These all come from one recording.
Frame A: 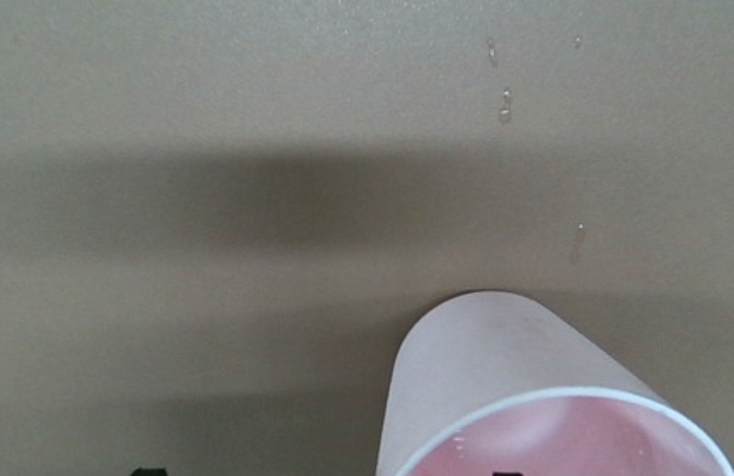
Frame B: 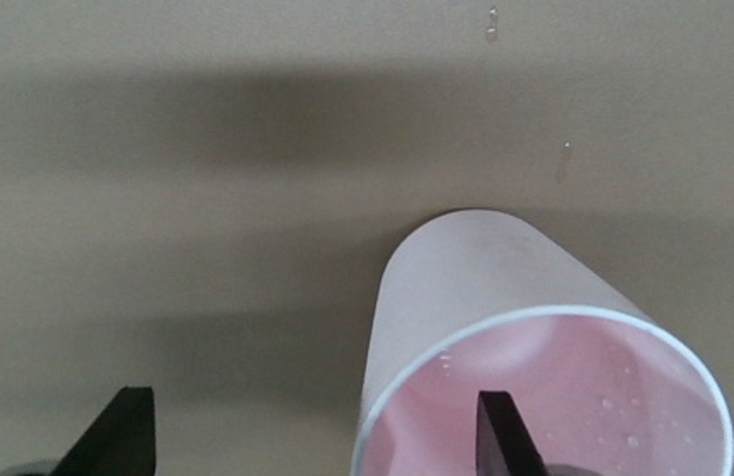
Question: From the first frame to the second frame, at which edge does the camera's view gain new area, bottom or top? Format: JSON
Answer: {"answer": "bottom"}

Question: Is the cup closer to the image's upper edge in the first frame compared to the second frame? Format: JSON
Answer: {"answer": "no"}

